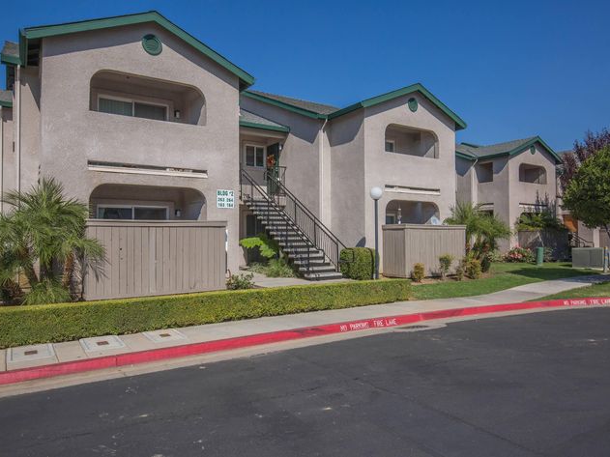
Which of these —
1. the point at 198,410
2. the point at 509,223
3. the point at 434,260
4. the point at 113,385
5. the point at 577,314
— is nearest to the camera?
the point at 198,410

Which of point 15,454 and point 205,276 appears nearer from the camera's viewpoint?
point 15,454

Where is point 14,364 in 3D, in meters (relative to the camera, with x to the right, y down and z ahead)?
(-4.45, 2.09, 7.22)

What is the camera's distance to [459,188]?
29.5 metres

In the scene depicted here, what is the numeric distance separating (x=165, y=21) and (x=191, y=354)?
10.3 meters

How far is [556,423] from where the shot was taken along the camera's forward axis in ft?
16.1

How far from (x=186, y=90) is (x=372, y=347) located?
11.1 meters

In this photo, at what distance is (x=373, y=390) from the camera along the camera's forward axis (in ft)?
20.0

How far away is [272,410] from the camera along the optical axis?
5.45 m

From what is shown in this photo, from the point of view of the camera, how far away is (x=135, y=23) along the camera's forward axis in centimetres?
1341

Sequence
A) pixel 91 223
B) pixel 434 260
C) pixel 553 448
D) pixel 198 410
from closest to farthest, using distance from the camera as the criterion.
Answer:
pixel 553 448, pixel 198 410, pixel 91 223, pixel 434 260

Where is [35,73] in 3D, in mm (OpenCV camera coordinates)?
(-7936, -4554, 13877)

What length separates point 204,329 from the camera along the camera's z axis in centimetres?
962

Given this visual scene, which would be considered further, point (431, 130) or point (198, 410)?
point (431, 130)

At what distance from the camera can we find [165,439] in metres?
4.71

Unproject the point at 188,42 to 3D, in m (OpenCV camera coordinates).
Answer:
(-3.51, -5.66, 14.21)

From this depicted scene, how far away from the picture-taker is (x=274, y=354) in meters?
8.20

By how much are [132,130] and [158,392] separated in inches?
364

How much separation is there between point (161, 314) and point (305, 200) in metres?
11.7

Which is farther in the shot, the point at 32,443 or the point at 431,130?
the point at 431,130

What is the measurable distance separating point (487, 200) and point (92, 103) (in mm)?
22894

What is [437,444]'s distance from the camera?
445 centimetres

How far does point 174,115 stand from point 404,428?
14.0 meters
